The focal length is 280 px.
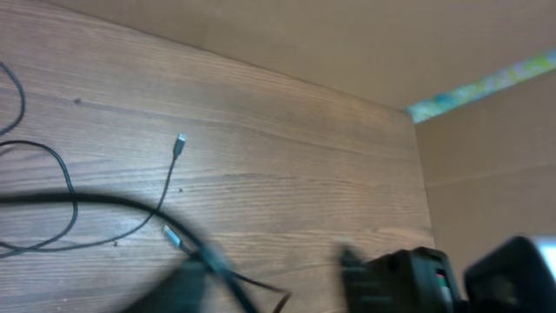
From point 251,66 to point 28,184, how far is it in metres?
0.46

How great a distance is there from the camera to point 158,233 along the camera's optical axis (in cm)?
46.5

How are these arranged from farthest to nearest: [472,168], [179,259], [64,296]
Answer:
[472,168]
[179,259]
[64,296]

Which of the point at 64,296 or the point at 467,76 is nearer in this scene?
the point at 64,296

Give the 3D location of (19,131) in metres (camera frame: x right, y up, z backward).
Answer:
(-0.373, 0.036, -0.402)

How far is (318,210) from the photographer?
2.141ft

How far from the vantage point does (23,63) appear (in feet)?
1.40

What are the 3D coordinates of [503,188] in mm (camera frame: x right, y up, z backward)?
(579, -80, -720)

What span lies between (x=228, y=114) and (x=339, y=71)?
1.001 ft

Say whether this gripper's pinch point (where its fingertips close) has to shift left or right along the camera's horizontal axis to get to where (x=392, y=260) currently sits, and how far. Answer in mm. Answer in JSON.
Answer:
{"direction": "right", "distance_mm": 58}

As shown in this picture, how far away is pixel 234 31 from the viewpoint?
554 millimetres

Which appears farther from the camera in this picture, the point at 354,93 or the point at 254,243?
the point at 354,93

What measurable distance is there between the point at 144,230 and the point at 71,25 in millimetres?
367

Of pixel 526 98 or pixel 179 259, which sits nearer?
pixel 179 259

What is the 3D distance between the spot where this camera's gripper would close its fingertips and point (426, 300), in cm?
7.5

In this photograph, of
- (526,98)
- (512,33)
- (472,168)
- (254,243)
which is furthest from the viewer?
(472,168)

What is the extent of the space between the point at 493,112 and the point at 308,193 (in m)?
0.57

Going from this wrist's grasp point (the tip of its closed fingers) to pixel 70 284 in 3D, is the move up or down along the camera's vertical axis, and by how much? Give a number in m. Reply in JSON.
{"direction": "down", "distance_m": 0.145}

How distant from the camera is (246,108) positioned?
617mm

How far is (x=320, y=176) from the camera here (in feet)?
2.23

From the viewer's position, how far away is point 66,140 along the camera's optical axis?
429mm

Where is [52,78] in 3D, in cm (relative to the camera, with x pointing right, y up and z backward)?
(-35.6, 12.3, -43.9)

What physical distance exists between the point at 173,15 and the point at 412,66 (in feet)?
1.80

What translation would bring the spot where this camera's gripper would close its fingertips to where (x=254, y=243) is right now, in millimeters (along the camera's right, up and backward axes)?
(-48, -134, -455)

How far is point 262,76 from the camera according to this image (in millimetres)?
663

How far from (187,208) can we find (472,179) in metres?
0.76

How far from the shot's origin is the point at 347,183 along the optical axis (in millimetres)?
724
